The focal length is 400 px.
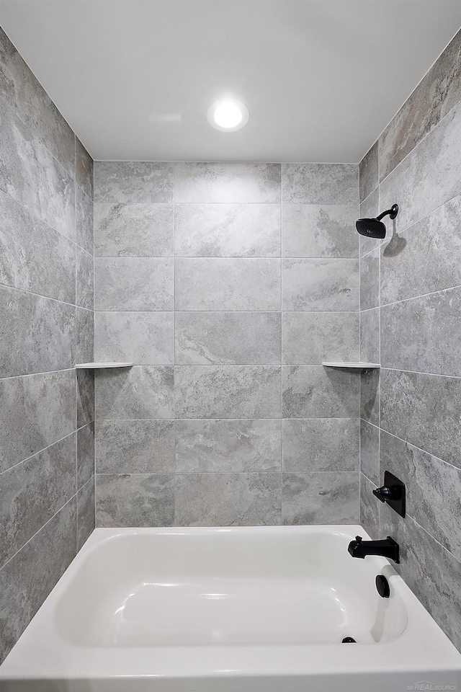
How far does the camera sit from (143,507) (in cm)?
210

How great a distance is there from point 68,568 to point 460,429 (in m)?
1.63

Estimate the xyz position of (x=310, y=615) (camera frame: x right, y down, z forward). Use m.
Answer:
(0.37, 1.23, 1.85)

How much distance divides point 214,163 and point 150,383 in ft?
3.90

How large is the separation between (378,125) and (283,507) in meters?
1.88

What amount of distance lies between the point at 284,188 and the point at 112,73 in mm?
985

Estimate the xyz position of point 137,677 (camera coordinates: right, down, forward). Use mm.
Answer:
(-271, 972, 1182)

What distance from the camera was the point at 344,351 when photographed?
6.97 feet

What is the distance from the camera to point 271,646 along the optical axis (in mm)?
1296

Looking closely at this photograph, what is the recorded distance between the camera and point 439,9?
116 cm

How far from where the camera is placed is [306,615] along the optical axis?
184cm

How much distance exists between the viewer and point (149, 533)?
6.73 feet

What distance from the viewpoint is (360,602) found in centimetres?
181

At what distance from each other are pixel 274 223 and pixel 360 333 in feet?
2.40

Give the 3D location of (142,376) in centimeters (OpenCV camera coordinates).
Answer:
(-46, 16, 210)

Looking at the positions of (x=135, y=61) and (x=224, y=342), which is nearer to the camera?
(x=135, y=61)

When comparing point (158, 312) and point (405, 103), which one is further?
point (158, 312)

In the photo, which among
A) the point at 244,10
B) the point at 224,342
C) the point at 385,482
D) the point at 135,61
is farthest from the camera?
the point at 224,342

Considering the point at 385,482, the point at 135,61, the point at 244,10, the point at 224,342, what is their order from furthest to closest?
the point at 224,342 → the point at 385,482 → the point at 135,61 → the point at 244,10

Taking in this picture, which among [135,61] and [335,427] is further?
[335,427]

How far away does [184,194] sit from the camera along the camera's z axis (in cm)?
210

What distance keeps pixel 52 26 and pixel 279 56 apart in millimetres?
714

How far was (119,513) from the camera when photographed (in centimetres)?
210
